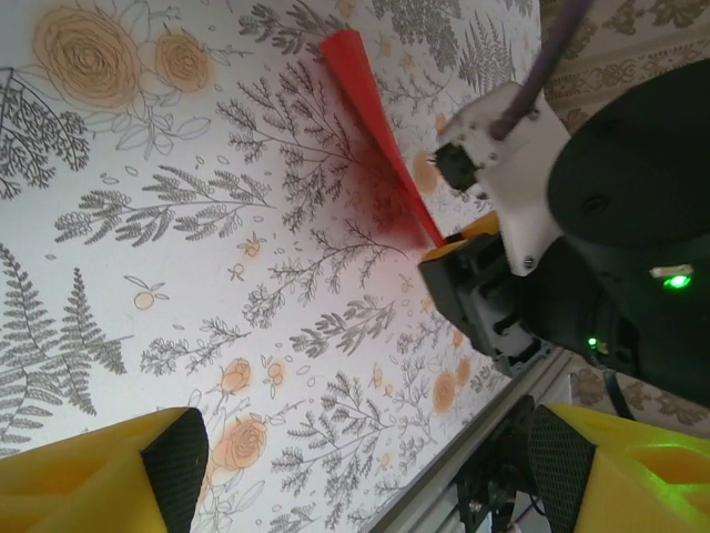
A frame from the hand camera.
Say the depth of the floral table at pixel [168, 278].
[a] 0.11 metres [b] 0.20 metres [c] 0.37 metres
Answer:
b
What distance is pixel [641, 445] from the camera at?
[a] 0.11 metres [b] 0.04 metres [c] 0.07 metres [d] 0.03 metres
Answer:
c
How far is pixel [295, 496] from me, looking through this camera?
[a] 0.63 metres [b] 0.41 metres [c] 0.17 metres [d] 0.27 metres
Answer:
d
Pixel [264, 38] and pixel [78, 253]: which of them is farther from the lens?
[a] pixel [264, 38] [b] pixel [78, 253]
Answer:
a
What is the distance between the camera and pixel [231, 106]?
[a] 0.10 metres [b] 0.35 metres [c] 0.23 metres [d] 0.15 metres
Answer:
c
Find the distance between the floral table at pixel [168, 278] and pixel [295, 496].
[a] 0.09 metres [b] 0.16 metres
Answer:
b
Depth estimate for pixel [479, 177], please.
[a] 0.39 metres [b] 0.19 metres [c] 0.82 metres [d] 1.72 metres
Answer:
b
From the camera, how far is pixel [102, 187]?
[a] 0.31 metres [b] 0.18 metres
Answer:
b
